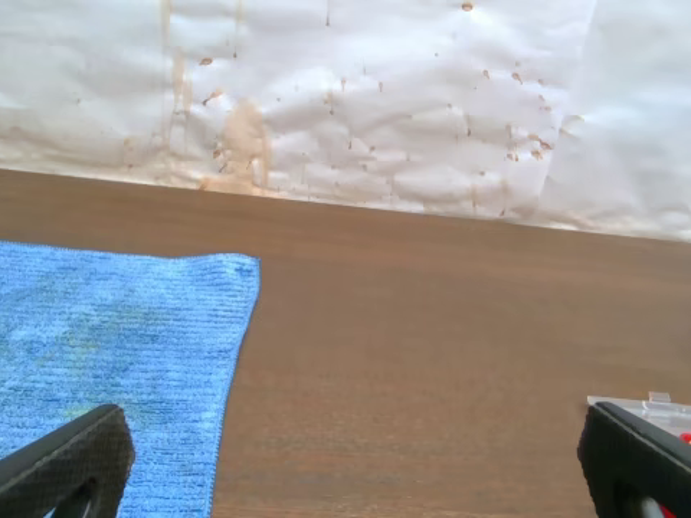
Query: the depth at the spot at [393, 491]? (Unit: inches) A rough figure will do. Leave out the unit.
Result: 11
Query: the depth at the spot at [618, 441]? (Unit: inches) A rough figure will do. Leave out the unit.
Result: 3
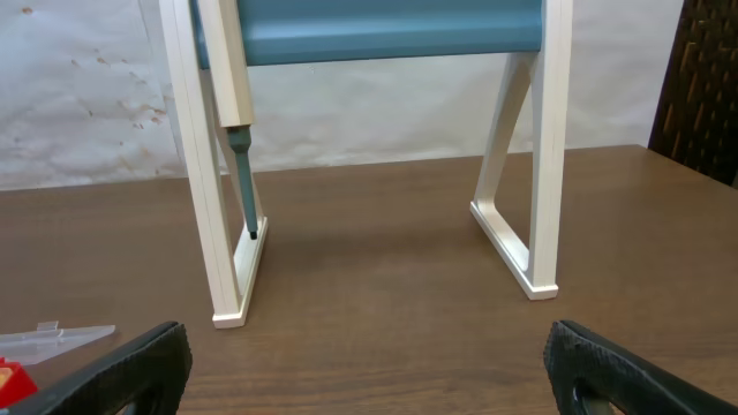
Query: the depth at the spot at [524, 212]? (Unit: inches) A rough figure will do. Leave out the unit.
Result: 19
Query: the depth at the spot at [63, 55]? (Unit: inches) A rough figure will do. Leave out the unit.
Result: 21
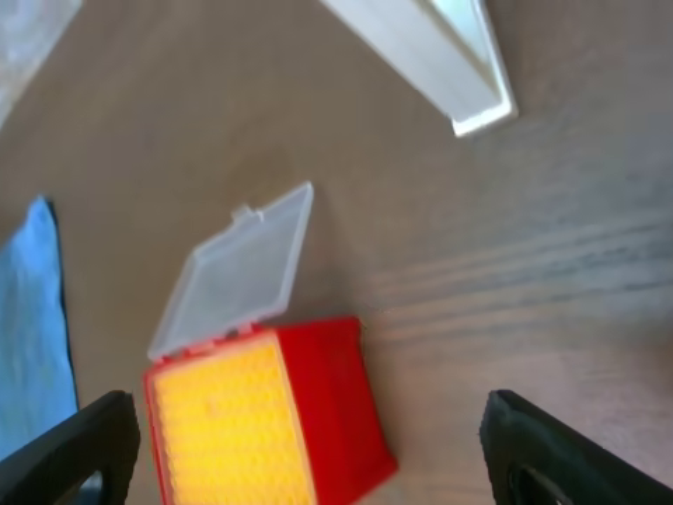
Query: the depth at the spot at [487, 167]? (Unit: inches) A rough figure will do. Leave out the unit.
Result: 8
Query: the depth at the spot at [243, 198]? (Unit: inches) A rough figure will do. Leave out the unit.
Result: 12
